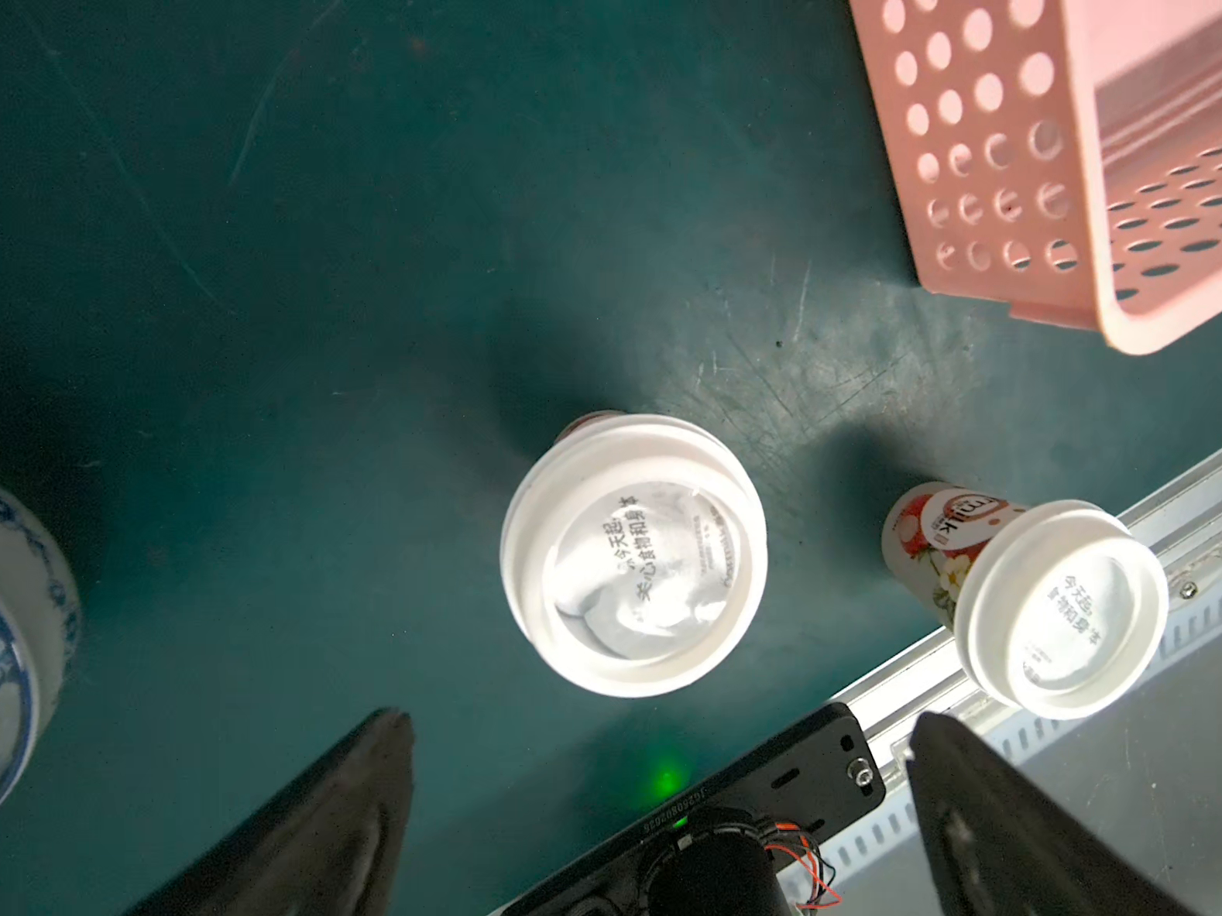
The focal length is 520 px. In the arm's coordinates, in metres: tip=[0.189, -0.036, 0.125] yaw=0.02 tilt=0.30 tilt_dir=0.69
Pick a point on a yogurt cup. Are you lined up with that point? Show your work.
Yogurt cup: at (1040, 582)
Going straight down, the gripper lands at: (625, 615)
Offset right in the picture ~ 0.129 m
Offset up in the picture ~ -0.008 m (as if seen from straight overhead; perspective puts the point's pixel above the landing spot)
Picture right, in the arm's axes = (cos(yaw), sin(yaw)) = (cos(0.02), sin(0.02)) = (1.000, 0.020)
Picture up, in the arm's axes = (-sin(yaw), cos(yaw)) = (-0.020, 1.000)
Move = offset right * picture right + offset up * picture up = 0.129 * (1.000, 0.020) + (-0.008) * (-0.020, 1.000) = (0.129, -0.005) m
New position = tip + move = (0.189, -0.036) + (0.129, -0.005) = (0.318, -0.041) m
Length of the move = sqrt(0.129**2 + (-0.005)**2) = 0.129 m
Lined up (within 0.02 m)? 0.129 >= 0.02, so no
